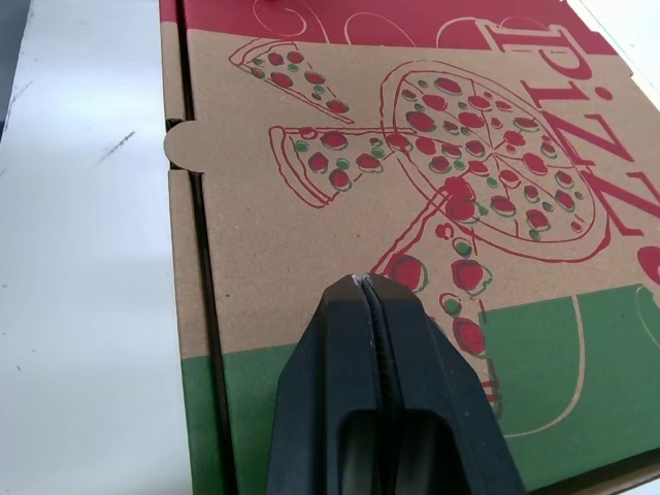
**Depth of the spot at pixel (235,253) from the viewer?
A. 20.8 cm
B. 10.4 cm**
B

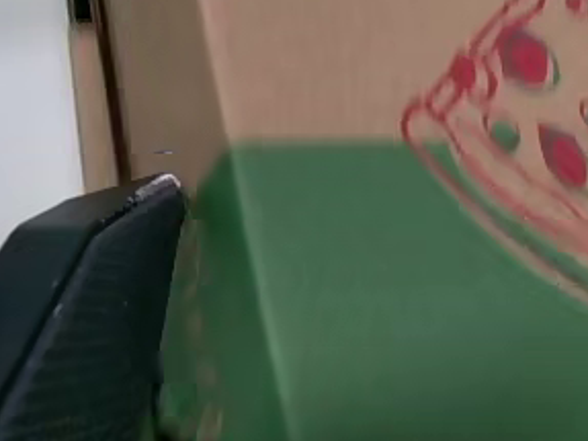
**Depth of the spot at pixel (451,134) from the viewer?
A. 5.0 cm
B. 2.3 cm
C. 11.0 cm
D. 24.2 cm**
C

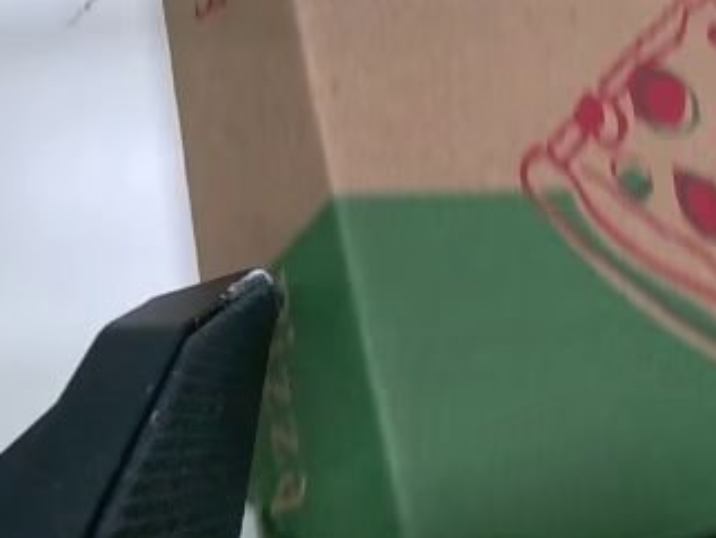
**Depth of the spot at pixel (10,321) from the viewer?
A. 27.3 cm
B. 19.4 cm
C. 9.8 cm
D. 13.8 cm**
B

